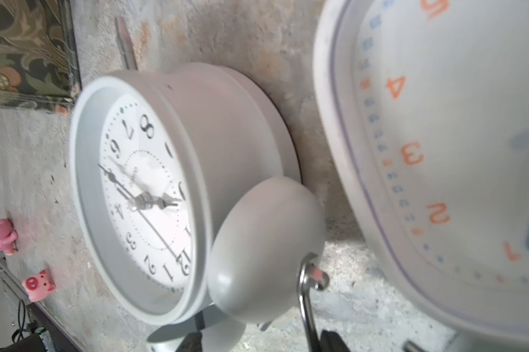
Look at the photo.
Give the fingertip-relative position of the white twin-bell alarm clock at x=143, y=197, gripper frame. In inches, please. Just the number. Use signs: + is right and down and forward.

-2.2, -0.9, 2.0

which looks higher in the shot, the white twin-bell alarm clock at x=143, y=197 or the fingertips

the white twin-bell alarm clock at x=143, y=197

